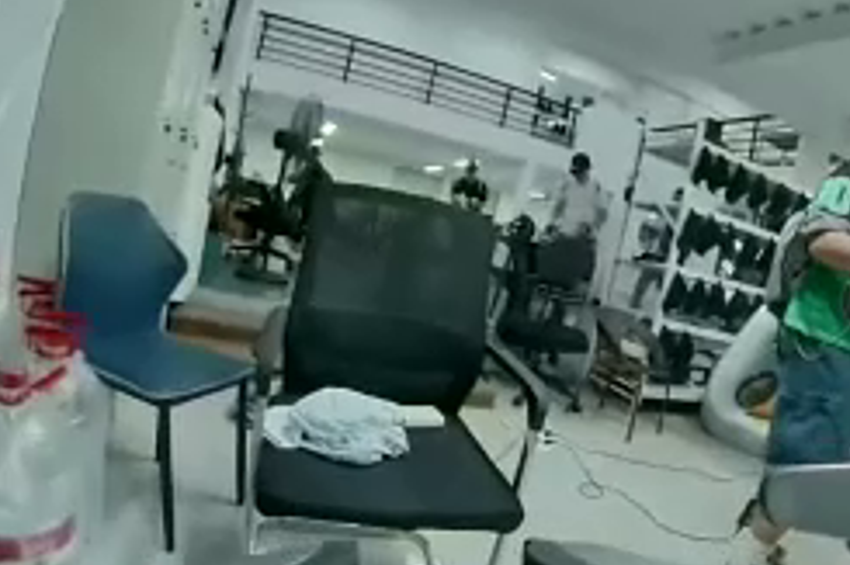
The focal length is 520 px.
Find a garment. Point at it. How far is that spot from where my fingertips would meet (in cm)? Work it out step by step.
Where the fingertips would meet: at (480, 526), depth ≈ 11.0 cm
Garment: at (338, 421), depth ≈ 95.6 cm
Ahead = object depth - fingertip depth = 95.6 - 11.0 = 84.6 cm
Right of the fingertips ≈ -20.6 cm
Down from the fingertips ≈ 20.2 cm
Distance = sqrt(ahead^2 + right^2 + down^2) = sqrt(84.6^2 + (-20.6)^2 + 20.2^2) = 89.4 cm
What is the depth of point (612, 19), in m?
3.677
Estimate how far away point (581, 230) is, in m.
4.118
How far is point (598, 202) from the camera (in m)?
4.055
